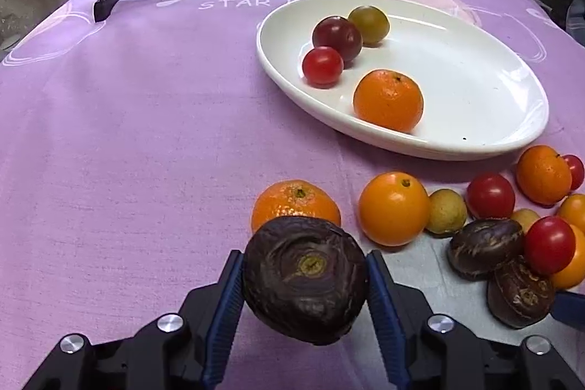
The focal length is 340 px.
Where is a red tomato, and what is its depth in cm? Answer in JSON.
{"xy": [551, 242], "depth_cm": 13.0}
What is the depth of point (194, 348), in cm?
7.2
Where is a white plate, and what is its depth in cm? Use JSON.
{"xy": [487, 106], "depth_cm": 25.8}
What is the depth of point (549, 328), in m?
0.139
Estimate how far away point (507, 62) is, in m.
0.284
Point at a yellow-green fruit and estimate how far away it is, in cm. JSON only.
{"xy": [447, 218], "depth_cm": 16.8}
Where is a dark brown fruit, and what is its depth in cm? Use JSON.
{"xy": [304, 270], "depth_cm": 10.6}
